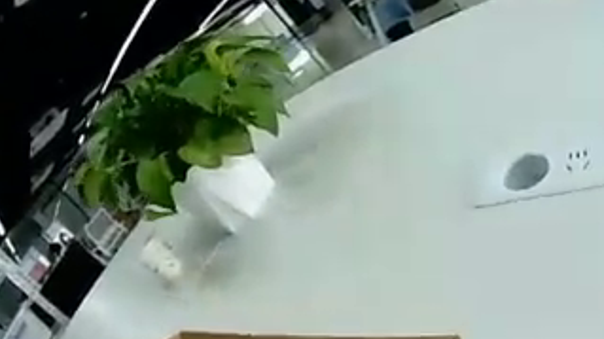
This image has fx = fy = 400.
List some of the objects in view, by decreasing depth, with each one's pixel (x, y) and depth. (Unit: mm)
1. white chair: [103, 231]; 4234 mm
2. monitor: [72, 275]; 2148 mm
3. green potted plant: [190, 116]; 499 mm

